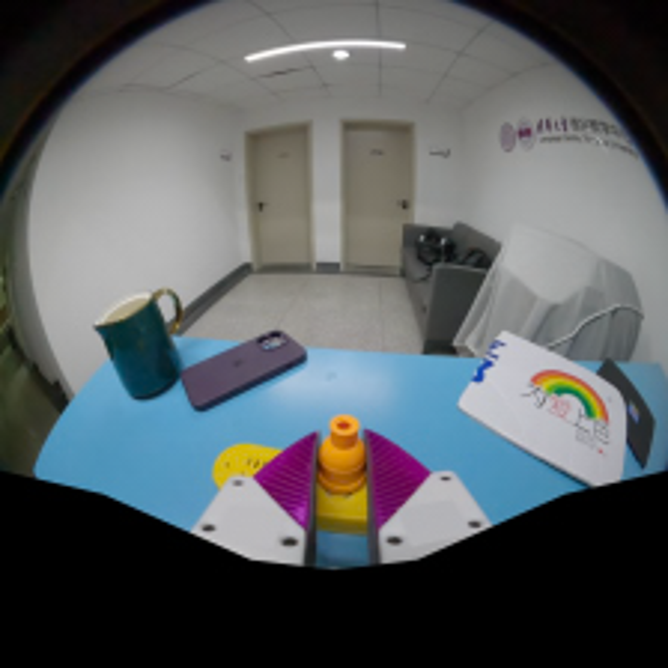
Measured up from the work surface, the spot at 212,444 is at zero millimetres.
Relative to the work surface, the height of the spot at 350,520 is thirty-one millimetres.
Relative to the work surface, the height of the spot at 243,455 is thirty-two millimetres.
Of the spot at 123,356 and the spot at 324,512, the spot at 123,356 is higher.
